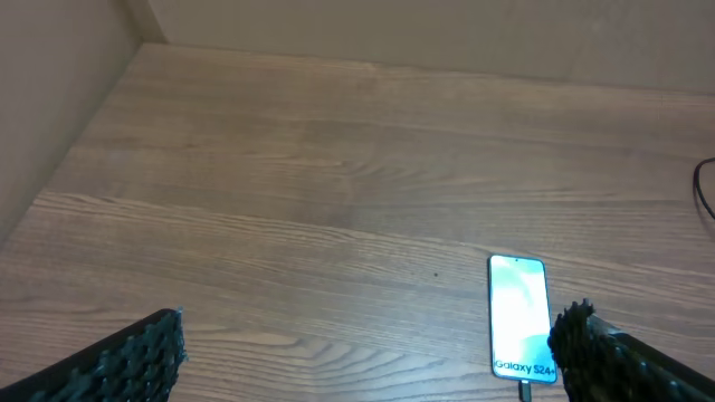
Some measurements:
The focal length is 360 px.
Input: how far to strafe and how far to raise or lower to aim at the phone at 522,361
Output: Right by 20.1cm; down by 29.8cm
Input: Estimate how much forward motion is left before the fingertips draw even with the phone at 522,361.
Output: 24.0cm
